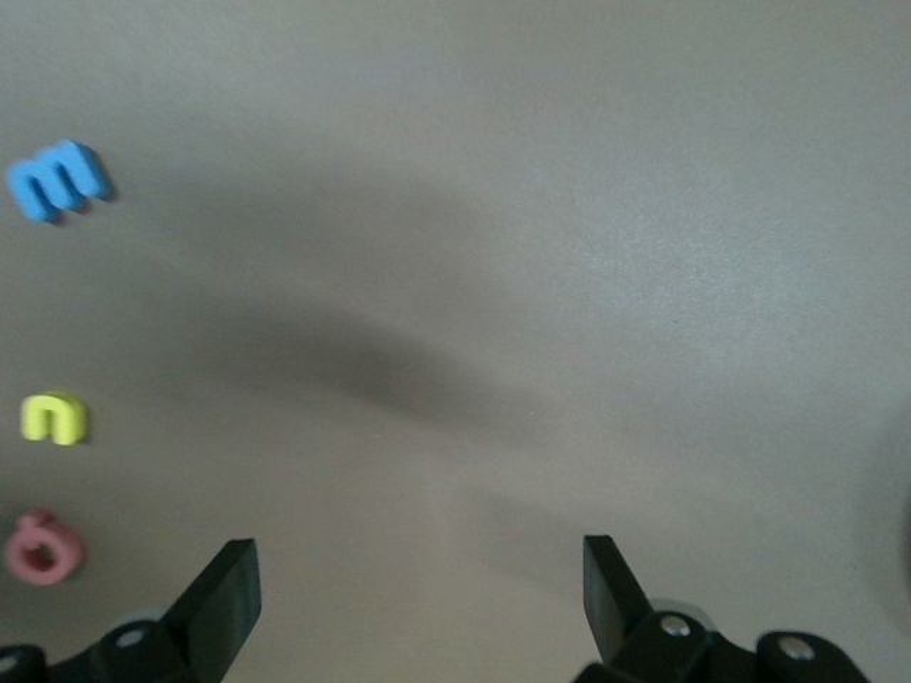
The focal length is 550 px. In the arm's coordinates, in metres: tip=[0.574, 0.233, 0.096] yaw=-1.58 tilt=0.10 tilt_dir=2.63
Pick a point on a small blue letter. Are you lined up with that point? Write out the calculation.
Small blue letter: at (64, 174)
Where the gripper would land: (444, 425)
Gap right in the picture ≈ -0.164 m
Gap up in the picture ≈ 0.118 m
Picture right, in the arm's axes = (cos(yaw), sin(yaw)) = (cos(-1.58), sin(-1.58)) = (-0.009, -1.000)
Picture up, in the arm's axes = (-sin(yaw), cos(yaw)) = (1.000, -0.009)
Move = gap right × picture right + gap up × picture up = -0.164 × (-0.009, -1.000) + 0.118 × (1.000, -0.009) = (0.119, 0.163) m
Target = tip + move = (0.574, 0.233) + (0.119, 0.163) = (0.693, 0.396) m
Distance to move = √(0.119² + 0.163²) = 0.202 m
Lined up (within 0.02 m)? 0.202 ≥ 0.02, so no
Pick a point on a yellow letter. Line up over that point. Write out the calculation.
Yellow letter: at (54, 413)
Where the gripper would land: (444, 425)
Gap right in the picture ≈ -0.186 m
Gap up in the picture ≈ 0.009 m
Picture right, in the arm's axes = (cos(yaw), sin(yaw)) = (cos(-1.58), sin(-1.58)) = (-0.009, -1.000)
Picture up, in the arm's axes = (-sin(yaw), cos(yaw)) = (1.000, -0.009)
Move = gap right × picture right + gap up × picture up = -0.186 × (-0.009, -1.000) + 0.009 × (1.000, -0.009) = (0.011, 0.186) m
Target = tip + move = (0.574, 0.233) + (0.011, 0.186) = (0.585, 0.419) m
Distance to move = √(0.011² + 0.186²) = 0.186 m
Lined up to begin with (within 0.02 m)? 0.186 ≥ 0.02, so no
